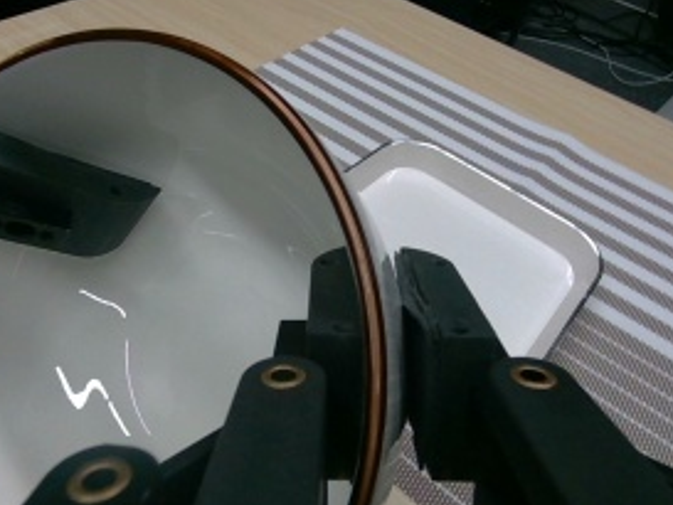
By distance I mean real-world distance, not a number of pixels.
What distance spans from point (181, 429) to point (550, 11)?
2.335 meters

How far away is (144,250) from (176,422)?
46 millimetres

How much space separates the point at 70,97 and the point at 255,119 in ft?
0.108

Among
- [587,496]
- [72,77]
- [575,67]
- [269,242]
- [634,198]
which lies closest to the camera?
[587,496]

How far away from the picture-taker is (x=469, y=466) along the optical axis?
0.239ft

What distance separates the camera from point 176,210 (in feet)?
0.397

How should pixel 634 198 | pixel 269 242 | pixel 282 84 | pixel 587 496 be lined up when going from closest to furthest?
pixel 587 496 → pixel 269 242 → pixel 634 198 → pixel 282 84

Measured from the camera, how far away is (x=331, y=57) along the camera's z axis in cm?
44.8

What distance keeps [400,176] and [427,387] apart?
0.962 ft

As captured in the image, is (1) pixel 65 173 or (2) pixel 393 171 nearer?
(1) pixel 65 173

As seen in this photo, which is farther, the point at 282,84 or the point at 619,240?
the point at 282,84

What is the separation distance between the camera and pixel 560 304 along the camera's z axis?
0.970 feet

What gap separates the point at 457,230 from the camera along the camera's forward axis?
327 millimetres

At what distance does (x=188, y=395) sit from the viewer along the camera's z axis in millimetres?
137

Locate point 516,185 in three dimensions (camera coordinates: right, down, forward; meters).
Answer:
(0.122, -0.045, 0.365)

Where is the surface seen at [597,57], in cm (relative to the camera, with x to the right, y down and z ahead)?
(91.4, -68.2, 187.5)

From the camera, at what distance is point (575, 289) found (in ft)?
0.977

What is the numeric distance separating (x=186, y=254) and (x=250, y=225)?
0.021 metres

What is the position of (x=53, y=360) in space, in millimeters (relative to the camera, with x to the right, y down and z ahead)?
(-74, 28, 138)

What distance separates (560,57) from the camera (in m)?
1.830

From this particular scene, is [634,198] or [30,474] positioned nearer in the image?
[30,474]

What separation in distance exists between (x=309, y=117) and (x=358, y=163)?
0.078m

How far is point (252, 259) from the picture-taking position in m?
0.125
